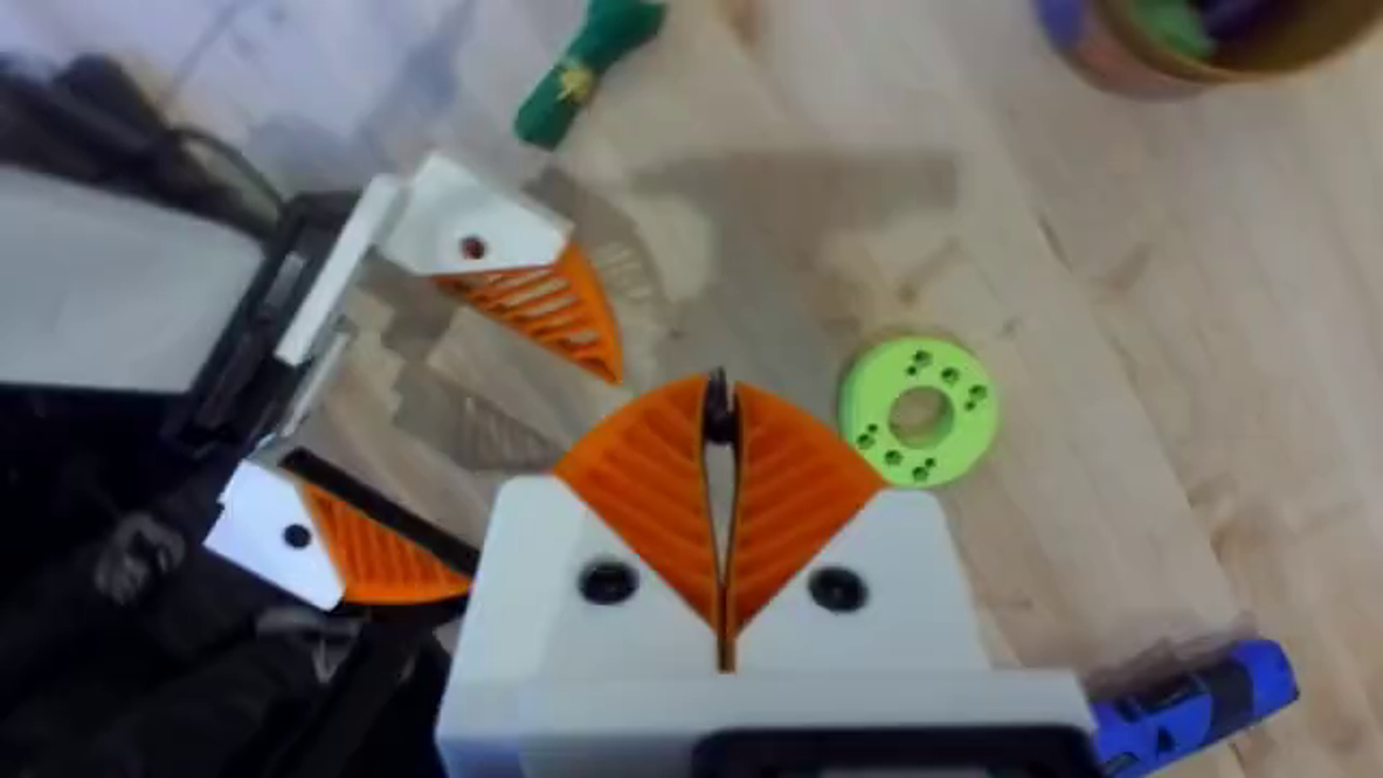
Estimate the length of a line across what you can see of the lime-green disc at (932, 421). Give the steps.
Actual size ≈ 9.3 cm
Edges: (864, 353), (974, 463)
Size in pixels = √((974 − 864)² + (463 − 353)²) = 156 px
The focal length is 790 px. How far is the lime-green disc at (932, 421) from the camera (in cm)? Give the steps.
Depth = focal length × actual size / size in pixels = 790 × 9.3 / 156 = 47.1 cm
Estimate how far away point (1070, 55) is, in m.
0.415
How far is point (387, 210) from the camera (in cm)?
25.6
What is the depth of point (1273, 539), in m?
0.490
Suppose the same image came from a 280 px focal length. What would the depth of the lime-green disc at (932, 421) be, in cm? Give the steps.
Depth = focal length × actual size / size in pixels = 280 × 9.3 / 156 = 16.7 cm
